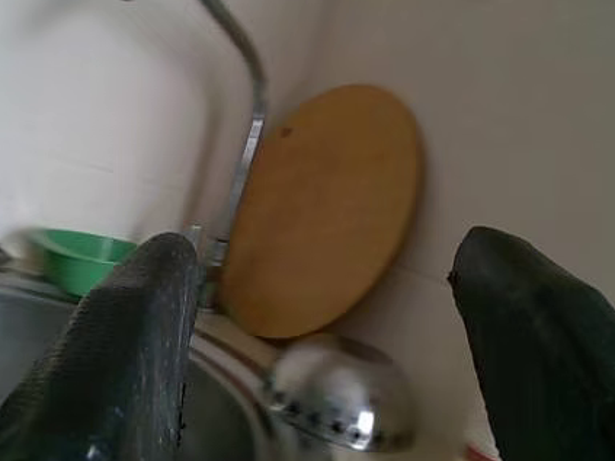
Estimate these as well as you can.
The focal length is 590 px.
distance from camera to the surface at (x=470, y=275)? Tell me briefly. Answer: It's roughly 100 mm from the lens.
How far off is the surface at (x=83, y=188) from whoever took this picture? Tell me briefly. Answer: 641 mm from the camera.
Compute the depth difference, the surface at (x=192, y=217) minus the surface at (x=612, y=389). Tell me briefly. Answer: Roughly 653 mm.
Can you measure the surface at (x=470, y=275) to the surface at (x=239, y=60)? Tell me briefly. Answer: 675 mm or so.
